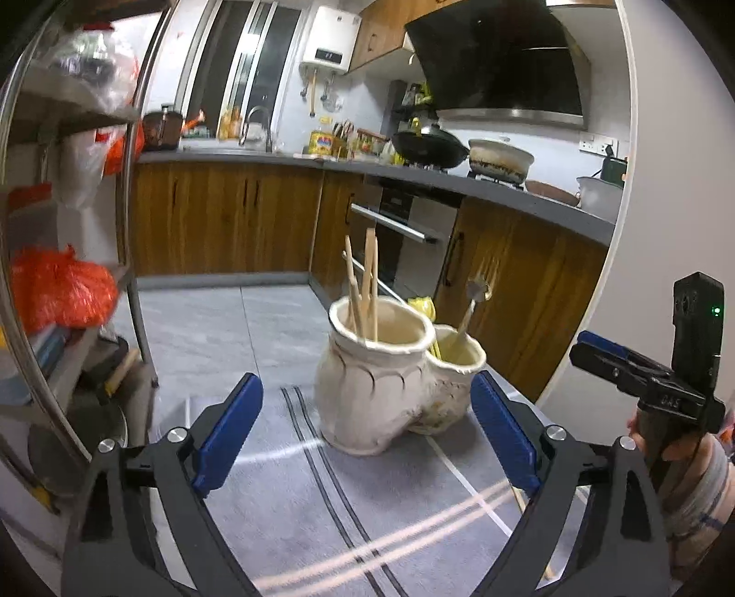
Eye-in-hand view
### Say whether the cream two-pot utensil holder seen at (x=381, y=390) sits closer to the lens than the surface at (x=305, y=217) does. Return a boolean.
True

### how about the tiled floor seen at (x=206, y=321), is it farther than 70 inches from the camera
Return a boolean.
False

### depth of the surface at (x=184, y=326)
44.6 inches.

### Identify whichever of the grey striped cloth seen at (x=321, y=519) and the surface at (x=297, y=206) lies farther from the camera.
The surface at (x=297, y=206).

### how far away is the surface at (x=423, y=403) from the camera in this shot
9.3 inches.

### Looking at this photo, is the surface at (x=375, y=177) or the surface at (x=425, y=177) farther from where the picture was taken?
The surface at (x=375, y=177).

